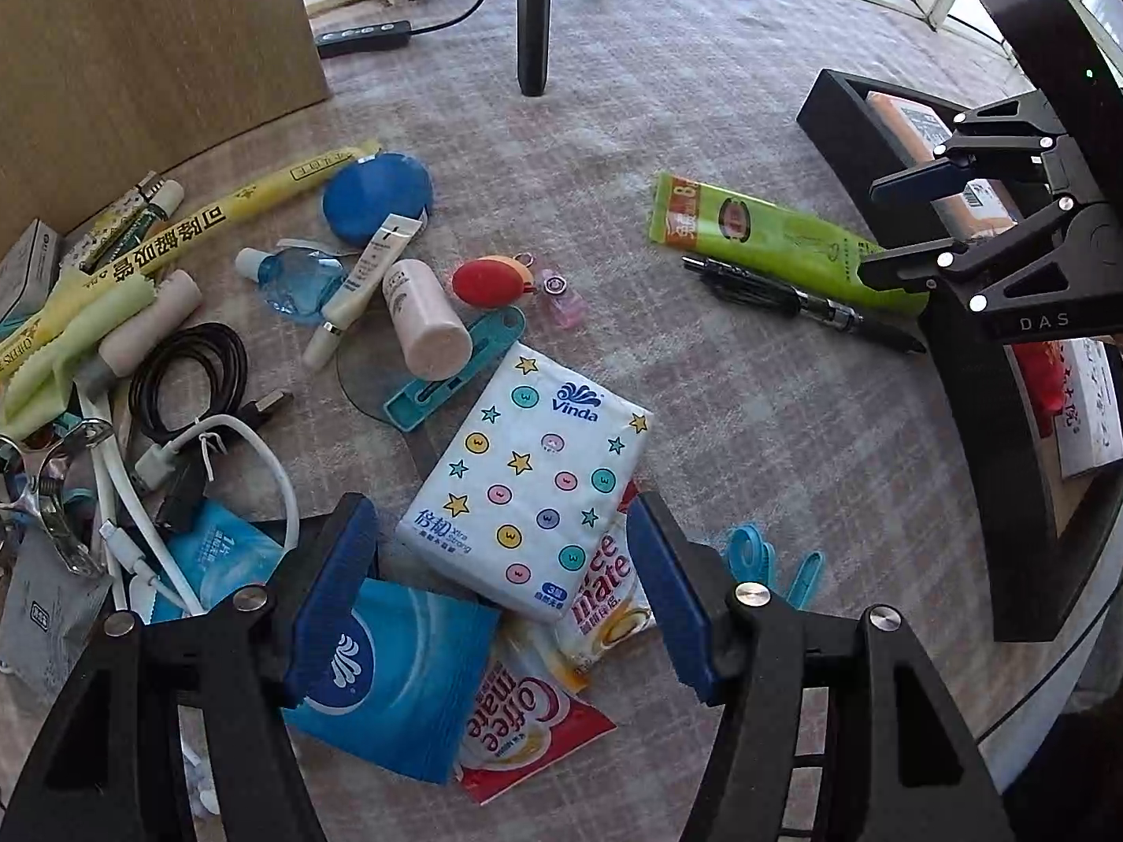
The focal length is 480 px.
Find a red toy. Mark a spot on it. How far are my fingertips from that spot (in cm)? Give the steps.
Where the fingertips would meet: pixel (502, 497), depth ≈ 13.1 cm
Red toy: pixel (488, 283), depth ≈ 15.0 cm
Ahead = object depth − fingertip depth = 15.0 − 13.1 = 1.9 cm
Right of the fingertips ≈ -0.4 cm
Down from the fingertips ≈ -6.2 cm
Distance = √(ahead² + right² + down²) = √(1.9² + (-0.4)² + (-6.2)²) = 6.5 cm
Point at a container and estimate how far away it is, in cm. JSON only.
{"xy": [841, 114], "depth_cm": 20.4}
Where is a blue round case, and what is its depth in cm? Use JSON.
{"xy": [378, 197], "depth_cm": 19.4}
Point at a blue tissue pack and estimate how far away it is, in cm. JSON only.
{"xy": [394, 681], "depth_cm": 12.4}
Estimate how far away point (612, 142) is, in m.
0.224
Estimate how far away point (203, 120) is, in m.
0.211
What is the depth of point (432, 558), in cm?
12.7
